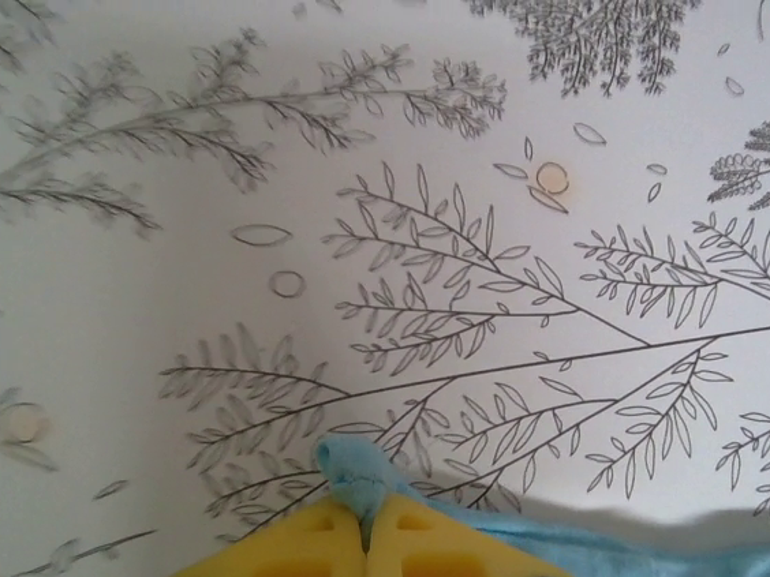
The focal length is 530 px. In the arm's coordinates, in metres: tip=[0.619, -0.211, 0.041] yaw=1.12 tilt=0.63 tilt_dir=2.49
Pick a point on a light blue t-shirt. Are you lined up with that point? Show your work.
Light blue t-shirt: at (354, 471)
Going straight down, the gripper lands at: (357, 512)
Error right in the image ≈ -0.001 m
Error up in the image ≈ 0.009 m
Image right, in the arm's axes = (cos(yaw), sin(yaw)) = (cos(1.12), sin(1.12)) = (0.436, 0.900)
Image up, in the arm's axes = (-sin(yaw), cos(yaw)) = (-0.900, 0.436)
Move = error right × image right + error up × image up = -0.001 × (0.436, 0.900) + 0.009 × (-0.900, 0.436) = (-0.009, 0.003) m
Target = tip + move = (0.619, -0.211) + (-0.009, 0.003) = (0.610, -0.208) m
Length of the move = √((-0.009)² + 0.003²) = 0.009 m
Lined up (within 0.02 m)? 0.009 < 0.02, so yes
